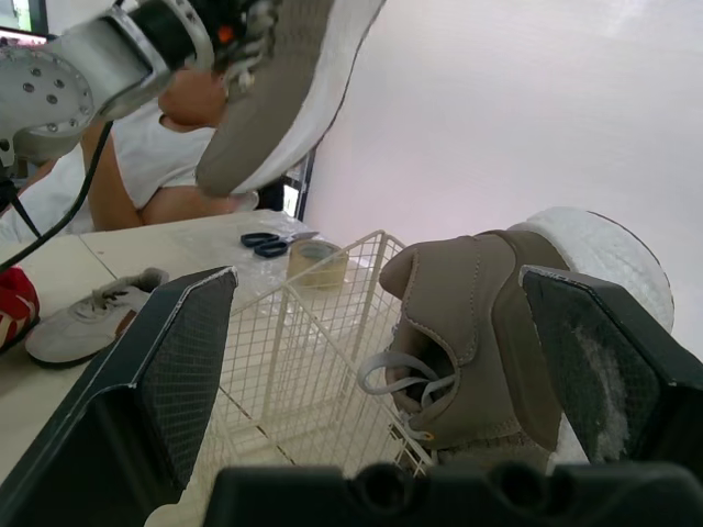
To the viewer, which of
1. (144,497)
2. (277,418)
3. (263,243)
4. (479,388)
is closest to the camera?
(144,497)

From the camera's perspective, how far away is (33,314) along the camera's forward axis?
1.505 ft

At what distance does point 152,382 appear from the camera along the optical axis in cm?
6.2

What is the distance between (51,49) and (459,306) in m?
0.277

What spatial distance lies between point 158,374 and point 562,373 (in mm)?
76

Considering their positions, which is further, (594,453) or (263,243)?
(263,243)

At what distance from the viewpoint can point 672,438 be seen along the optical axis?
2.33 inches

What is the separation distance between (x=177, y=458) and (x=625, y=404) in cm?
7.2

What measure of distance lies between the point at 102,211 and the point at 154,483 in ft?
3.008

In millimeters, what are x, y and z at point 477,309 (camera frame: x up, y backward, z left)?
(-20, -172, -53)

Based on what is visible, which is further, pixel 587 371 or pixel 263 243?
pixel 263 243

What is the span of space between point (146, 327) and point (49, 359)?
467 mm

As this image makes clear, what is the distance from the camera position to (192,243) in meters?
0.735

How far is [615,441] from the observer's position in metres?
0.068

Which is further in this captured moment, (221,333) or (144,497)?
(221,333)

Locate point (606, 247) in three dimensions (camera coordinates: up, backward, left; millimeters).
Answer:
(4, -164, -101)

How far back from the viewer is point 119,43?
0.270 m

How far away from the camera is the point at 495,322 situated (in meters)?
0.169

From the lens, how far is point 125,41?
0.890 feet

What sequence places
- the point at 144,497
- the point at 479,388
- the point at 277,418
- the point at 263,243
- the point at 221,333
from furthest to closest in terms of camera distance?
the point at 263,243 → the point at 277,418 → the point at 479,388 → the point at 221,333 → the point at 144,497

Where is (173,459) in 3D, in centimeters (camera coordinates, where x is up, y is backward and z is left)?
(-3.2, -6.7, 2.8)

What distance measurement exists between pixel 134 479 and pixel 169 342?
0.067 feet

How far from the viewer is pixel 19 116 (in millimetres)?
241
